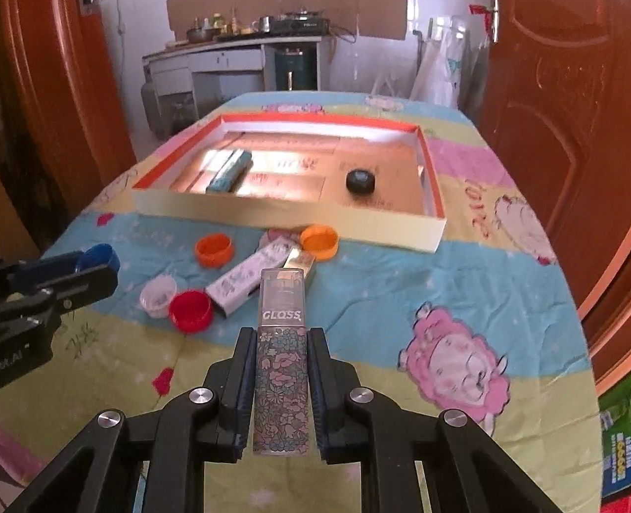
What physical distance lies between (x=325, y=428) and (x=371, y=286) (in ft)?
0.49

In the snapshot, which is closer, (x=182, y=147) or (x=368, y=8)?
(x=182, y=147)

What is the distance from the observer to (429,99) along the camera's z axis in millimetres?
1289

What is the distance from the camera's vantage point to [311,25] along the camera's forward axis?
1.30 meters

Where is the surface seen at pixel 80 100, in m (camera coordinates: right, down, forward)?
(-0.284, -0.196, 0.257)

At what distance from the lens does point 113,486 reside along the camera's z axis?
0.04m

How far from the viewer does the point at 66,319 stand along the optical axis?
0.602 feet

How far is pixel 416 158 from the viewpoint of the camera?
351 mm

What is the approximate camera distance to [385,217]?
0.23 m

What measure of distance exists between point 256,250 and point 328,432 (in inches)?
7.36

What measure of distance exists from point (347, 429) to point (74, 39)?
1.459ft

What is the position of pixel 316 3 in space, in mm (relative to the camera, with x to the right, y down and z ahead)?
(59, -1723, 1554)

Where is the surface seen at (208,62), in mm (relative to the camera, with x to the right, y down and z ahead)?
(-618, -1189, 1506)

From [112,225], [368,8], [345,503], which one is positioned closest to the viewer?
[345,503]

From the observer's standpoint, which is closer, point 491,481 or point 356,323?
point 491,481

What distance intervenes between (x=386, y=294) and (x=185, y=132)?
1.460 feet

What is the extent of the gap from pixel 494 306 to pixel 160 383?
9.38 inches

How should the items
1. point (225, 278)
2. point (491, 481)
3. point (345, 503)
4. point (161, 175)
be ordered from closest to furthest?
point (491, 481), point (345, 503), point (225, 278), point (161, 175)

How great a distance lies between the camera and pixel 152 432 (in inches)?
2.51

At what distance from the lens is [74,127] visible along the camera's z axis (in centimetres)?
26.3

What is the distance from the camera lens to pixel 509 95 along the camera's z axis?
2.319 ft

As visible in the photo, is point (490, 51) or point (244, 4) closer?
point (490, 51)

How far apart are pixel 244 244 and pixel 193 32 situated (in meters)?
2.01
